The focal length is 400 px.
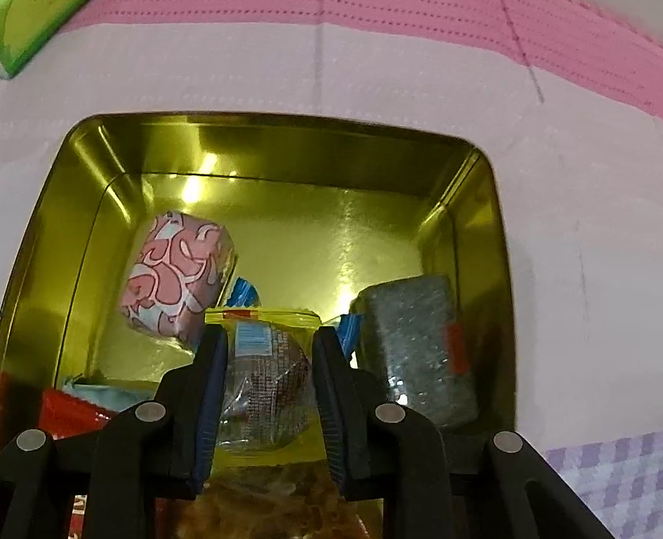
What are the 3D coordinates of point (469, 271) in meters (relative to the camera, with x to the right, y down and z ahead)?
(0.059, 0.002, 0.163)

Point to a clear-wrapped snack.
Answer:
(266, 390)

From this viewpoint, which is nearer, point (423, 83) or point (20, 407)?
point (20, 407)

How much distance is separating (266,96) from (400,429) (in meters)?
0.188

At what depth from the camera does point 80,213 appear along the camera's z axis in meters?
0.147

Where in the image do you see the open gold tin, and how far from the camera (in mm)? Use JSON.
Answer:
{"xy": [479, 196], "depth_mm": 149}

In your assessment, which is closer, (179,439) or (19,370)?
(179,439)

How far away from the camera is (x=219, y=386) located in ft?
0.320

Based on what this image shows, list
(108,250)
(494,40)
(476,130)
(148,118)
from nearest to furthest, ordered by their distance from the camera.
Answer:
(148,118)
(108,250)
(476,130)
(494,40)

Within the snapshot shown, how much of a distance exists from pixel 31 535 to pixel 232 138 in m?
0.150

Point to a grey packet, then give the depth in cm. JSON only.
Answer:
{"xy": [418, 351], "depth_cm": 13.8}

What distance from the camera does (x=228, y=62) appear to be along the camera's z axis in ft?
0.693

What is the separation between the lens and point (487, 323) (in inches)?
5.50

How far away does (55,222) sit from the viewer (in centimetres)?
13.0

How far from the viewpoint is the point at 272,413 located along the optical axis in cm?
11.0

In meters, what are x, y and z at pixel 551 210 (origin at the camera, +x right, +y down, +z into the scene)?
(0.126, -0.029, 0.198)

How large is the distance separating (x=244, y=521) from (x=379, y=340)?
7.8cm

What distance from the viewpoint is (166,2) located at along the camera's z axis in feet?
0.760

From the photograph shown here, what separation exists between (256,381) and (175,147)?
0.107 meters

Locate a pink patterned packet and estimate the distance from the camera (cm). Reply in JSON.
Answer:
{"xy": [175, 274], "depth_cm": 13.9}

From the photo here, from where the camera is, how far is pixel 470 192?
157 millimetres
